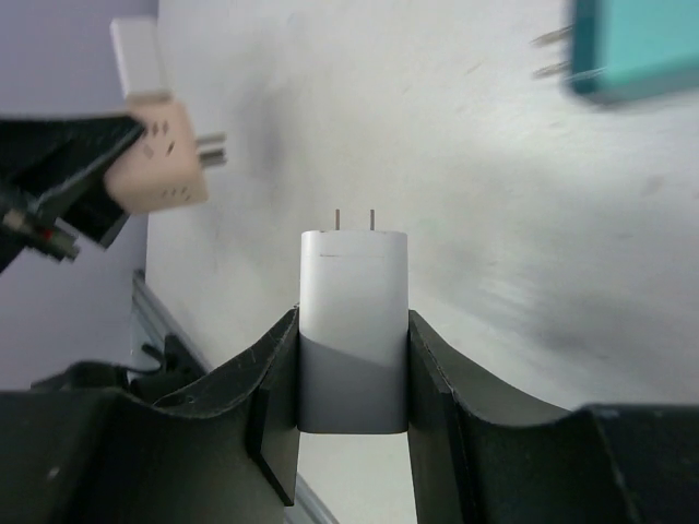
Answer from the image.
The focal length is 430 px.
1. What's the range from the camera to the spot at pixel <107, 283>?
0.678 metres.
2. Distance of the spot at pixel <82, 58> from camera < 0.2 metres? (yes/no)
No.
